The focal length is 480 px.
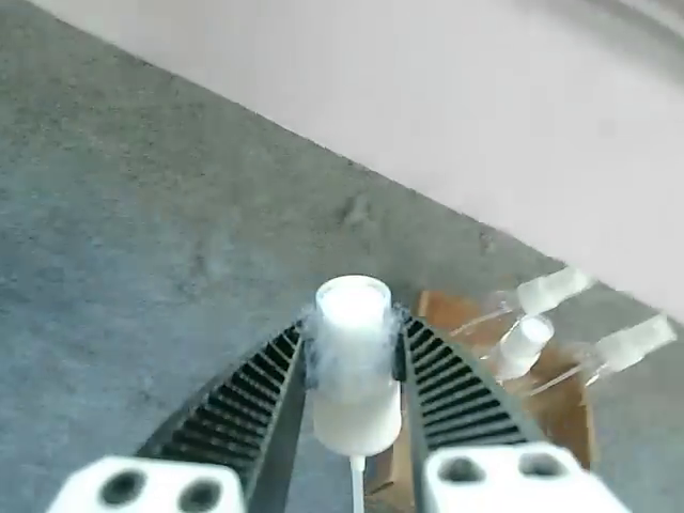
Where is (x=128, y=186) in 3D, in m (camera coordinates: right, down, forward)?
(-0.180, -0.059, 0.409)

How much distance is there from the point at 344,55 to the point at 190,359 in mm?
287

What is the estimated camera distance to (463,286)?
0.467 meters

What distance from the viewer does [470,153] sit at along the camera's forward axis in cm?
46.3

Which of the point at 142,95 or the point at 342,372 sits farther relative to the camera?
the point at 142,95

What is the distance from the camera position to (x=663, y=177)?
43.4cm

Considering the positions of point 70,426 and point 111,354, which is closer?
point 70,426

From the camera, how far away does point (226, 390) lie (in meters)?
0.101

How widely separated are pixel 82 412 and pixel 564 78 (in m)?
0.432

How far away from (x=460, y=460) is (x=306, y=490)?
27.3cm

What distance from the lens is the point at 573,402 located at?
390 mm

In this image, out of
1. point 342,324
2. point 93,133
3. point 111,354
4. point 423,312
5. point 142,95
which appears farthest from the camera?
point 142,95

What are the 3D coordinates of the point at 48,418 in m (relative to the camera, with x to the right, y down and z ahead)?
(-0.178, 0.099, 0.294)

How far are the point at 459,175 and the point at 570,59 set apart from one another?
0.139 m

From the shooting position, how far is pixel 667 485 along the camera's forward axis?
0.413 meters

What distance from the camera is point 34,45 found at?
47.0 cm

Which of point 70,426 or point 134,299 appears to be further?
point 134,299

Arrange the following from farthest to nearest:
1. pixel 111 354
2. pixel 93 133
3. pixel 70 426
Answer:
pixel 93 133, pixel 111 354, pixel 70 426

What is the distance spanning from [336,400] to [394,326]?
2.5cm

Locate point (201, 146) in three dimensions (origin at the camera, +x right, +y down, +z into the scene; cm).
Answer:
(-13.4, -10.4, 46.3)

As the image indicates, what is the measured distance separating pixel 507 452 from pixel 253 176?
1.359 ft

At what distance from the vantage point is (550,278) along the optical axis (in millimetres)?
311

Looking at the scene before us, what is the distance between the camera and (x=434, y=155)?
474 millimetres
